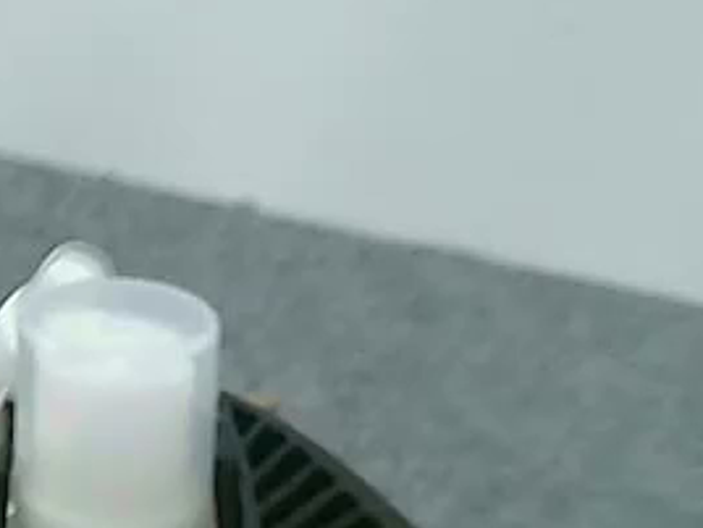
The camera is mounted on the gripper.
**Camera-to-spot at pixel (124,219) range?**
59.5 cm.

**Compute the depth of the spot at pixel (620,413) in camera coordinates.**
65.0 cm.

**Depth-wise, the spot at pixel (308,376) or the spot at pixel (617,253): which comes first?**
The spot at pixel (308,376).

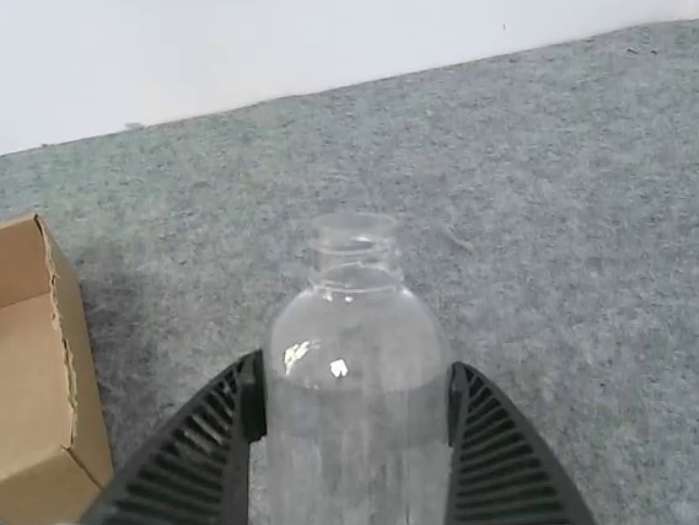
**Camera-to-spot at pixel (577,142) range?**
41.5 cm.

**Compute the depth of the spot at pixel (177,438) in camera coordinates.**
10.1 cm.

**Depth-wise, the spot at pixel (226,199) or the spot at pixel (602,287): which comes first?**
The spot at pixel (602,287).

